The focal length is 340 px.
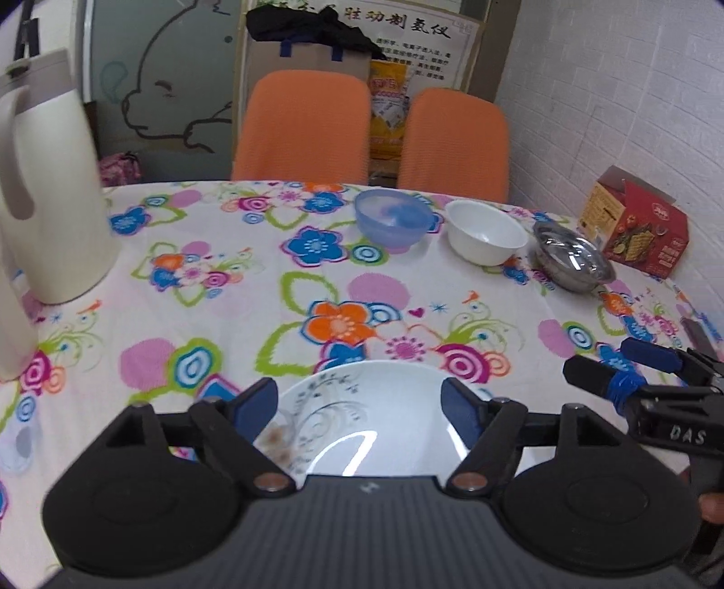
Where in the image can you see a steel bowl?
(572, 258)

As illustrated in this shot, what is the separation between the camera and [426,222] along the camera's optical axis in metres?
0.407

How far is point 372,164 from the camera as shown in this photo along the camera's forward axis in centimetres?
116.3

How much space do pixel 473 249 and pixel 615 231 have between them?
342 millimetres

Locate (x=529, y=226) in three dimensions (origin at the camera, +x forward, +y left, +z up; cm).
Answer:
(54.9, -27.8, 13.3)

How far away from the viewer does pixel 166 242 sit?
1.136ft

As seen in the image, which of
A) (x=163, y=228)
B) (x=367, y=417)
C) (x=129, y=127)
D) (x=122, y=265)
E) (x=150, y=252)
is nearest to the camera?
(x=367, y=417)

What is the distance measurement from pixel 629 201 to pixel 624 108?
0.431m

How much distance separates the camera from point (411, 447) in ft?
0.661

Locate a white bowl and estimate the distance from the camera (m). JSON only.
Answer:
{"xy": [486, 231], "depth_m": 0.455}

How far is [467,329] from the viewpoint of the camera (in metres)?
0.328

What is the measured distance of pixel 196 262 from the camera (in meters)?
0.332

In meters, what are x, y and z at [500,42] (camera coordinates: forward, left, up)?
(1.040, -0.538, 1.095)

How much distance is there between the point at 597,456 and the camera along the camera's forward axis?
5.9cm

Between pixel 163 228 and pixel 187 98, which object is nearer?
pixel 163 228

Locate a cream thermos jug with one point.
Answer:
[50, 194]

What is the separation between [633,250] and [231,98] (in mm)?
1465

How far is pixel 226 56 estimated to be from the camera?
39.21 inches

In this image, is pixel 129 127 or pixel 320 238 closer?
pixel 320 238

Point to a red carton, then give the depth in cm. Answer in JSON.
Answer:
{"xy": [637, 226], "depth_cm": 47.3}

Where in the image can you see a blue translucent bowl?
(391, 219)

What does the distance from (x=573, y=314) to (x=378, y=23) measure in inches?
49.82

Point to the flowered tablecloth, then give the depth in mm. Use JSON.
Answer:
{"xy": [253, 289], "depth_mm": 317}
